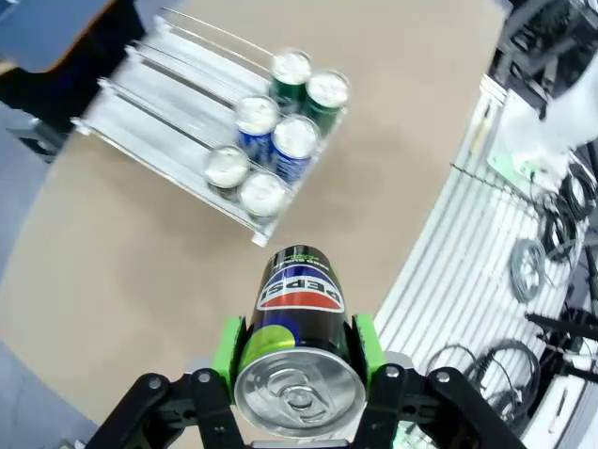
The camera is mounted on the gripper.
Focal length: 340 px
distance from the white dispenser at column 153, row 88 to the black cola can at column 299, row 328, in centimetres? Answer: 52.4 cm
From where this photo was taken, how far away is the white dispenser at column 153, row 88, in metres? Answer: 0.499 m
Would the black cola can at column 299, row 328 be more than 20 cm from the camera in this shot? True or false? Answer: False
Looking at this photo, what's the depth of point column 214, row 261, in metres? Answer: 0.488 m
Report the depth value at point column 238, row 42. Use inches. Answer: 20.6 in
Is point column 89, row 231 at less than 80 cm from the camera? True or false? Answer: True
